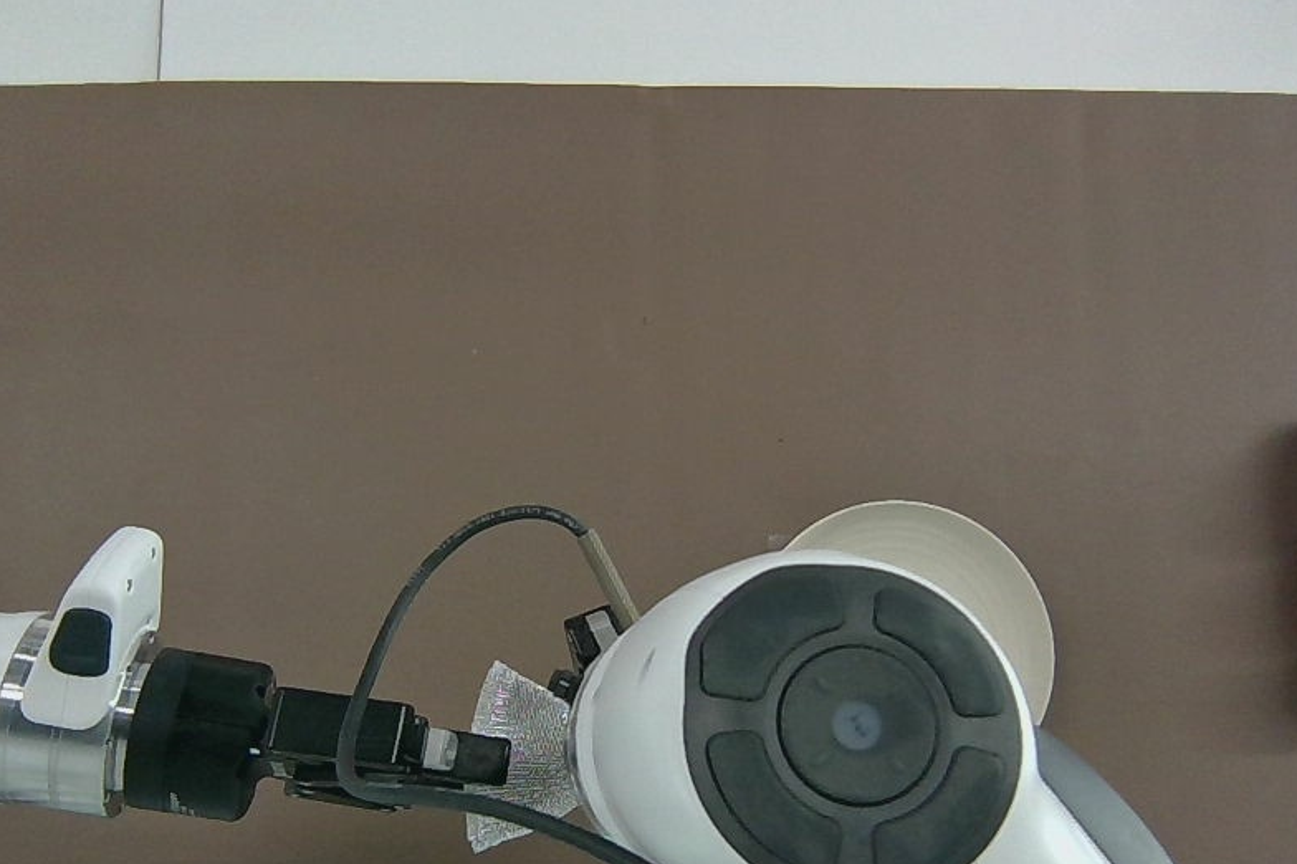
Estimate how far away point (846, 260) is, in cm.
88.5
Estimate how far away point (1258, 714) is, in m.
0.844
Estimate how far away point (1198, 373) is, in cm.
87.7
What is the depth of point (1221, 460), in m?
0.872
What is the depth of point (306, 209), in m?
0.889
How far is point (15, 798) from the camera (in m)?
0.493
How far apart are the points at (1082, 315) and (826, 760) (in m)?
0.766
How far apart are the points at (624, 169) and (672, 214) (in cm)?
5.2
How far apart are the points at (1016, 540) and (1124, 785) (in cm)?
19.8
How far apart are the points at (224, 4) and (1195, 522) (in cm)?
86.4
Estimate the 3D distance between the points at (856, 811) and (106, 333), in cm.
83.0
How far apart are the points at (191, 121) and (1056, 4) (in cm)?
69.7
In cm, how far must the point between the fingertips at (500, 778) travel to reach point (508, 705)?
3.5
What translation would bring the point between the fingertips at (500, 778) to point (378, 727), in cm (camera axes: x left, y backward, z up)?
4.9, 4.5, 3.1
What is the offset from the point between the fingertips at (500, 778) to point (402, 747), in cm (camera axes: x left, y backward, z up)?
3.2, 7.3, 2.7
